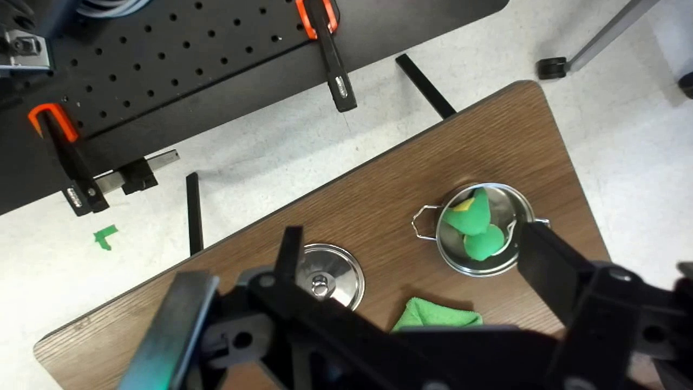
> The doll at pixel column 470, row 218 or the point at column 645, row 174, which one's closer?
the doll at pixel column 470, row 218
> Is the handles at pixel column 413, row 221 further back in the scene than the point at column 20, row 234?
no
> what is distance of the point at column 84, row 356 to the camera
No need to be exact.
0.47 m
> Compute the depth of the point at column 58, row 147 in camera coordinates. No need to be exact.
0.37 m
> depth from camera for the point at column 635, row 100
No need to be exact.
1.08 m
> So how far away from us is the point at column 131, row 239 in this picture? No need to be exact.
1.19 m
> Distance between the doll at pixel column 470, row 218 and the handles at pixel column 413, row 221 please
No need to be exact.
0.06 m
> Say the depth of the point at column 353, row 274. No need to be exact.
0.44 m
